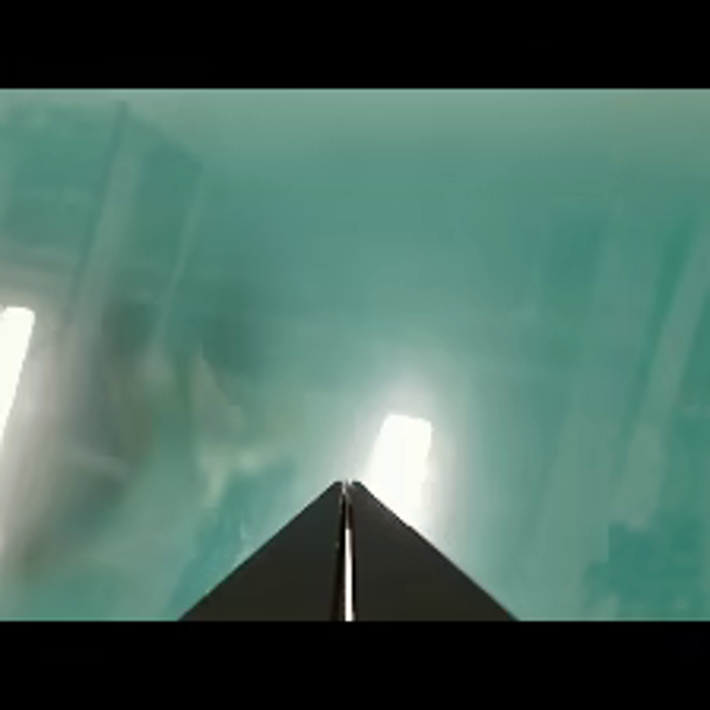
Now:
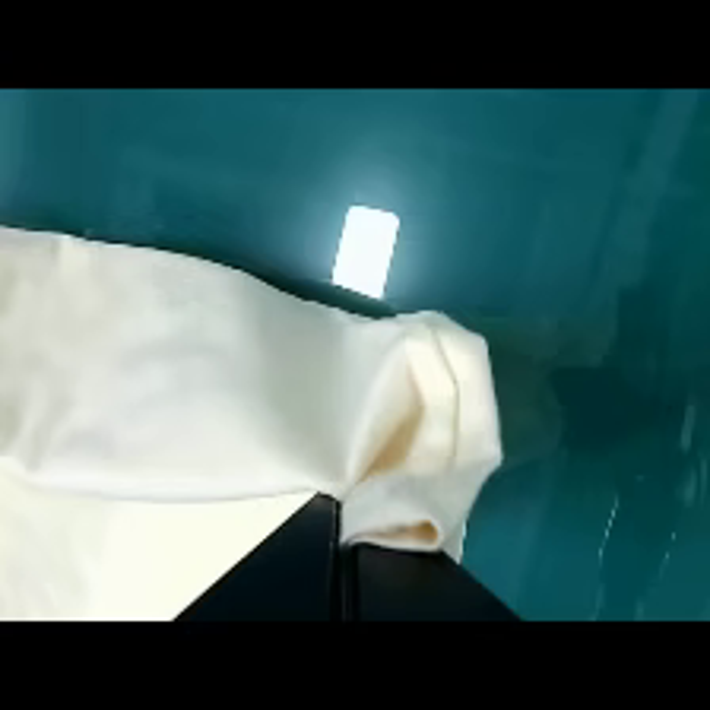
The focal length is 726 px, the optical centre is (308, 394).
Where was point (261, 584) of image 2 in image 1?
on the gripper
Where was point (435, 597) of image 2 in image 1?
on the gripper
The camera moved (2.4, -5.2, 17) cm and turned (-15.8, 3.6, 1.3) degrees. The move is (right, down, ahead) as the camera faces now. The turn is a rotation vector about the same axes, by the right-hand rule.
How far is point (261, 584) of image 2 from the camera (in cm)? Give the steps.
Match in image 1: it moves with the camera, so can't triangulate
Depth by eye ~ 11.4 cm
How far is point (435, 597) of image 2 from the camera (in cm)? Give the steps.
Match in image 1: it moves with the camera, so can't triangulate
Depth by eye ~ 11.2 cm
